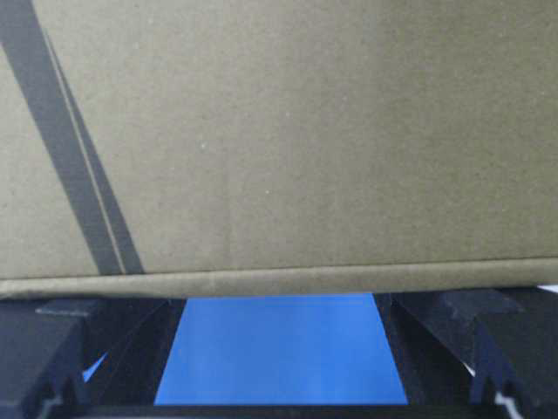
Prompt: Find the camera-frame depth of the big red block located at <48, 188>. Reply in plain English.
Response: There isn't a big red block in this view.

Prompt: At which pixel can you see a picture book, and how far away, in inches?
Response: The camera can't see the picture book from here.

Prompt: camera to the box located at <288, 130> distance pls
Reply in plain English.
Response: The distance from the camera to the box located at <288, 130> is 3.6 inches.

